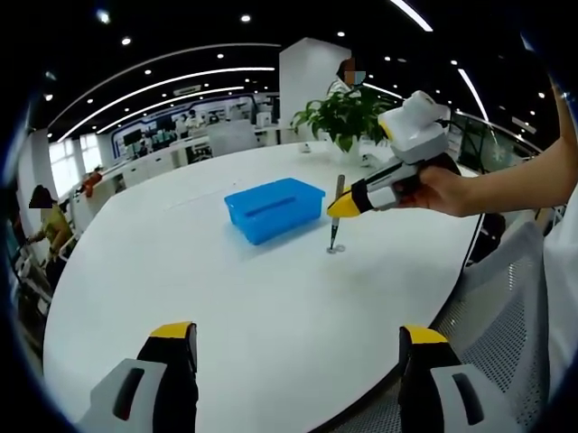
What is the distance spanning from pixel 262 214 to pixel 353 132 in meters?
0.48

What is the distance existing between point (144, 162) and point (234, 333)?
271.6cm

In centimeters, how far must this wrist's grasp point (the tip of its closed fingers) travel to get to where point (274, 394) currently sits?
10.1

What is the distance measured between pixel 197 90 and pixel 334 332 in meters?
5.90

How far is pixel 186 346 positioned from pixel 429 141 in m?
0.26

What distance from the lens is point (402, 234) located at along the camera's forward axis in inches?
13.05

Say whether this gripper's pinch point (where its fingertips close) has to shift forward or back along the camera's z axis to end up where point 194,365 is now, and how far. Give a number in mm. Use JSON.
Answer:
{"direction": "back", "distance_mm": 47}

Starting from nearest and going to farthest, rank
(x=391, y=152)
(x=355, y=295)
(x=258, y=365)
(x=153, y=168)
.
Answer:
(x=258, y=365) < (x=355, y=295) < (x=391, y=152) < (x=153, y=168)

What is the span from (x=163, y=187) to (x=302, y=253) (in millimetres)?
688

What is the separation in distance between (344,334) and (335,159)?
2.401 ft

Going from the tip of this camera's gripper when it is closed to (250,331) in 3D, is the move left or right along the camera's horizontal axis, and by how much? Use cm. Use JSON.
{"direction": "left", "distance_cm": 5.8}

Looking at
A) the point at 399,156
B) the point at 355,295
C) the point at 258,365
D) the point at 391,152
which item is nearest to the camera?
the point at 258,365

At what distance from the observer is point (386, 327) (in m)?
0.19

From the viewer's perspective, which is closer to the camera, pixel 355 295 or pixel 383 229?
pixel 355 295

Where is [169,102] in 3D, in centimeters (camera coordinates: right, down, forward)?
(-350.8, -355.6, 332.5)

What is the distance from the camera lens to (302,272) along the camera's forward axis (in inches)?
10.48

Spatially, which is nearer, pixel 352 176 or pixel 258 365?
pixel 258 365

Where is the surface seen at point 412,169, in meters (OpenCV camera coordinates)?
(0.125, -0.070, 0.174)

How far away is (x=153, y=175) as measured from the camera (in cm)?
191.3

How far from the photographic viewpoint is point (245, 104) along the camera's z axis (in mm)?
4161

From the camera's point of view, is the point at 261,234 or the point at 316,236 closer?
the point at 261,234

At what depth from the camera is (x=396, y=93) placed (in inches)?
143.37

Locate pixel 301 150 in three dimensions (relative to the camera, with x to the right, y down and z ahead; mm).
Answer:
(14, -432, 923)

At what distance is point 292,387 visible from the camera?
13.9cm

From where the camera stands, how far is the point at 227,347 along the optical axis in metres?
0.17

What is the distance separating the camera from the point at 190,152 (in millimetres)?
3785

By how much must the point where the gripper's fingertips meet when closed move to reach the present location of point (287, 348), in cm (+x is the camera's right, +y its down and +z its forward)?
(-1.5, 6.4, 6.0)
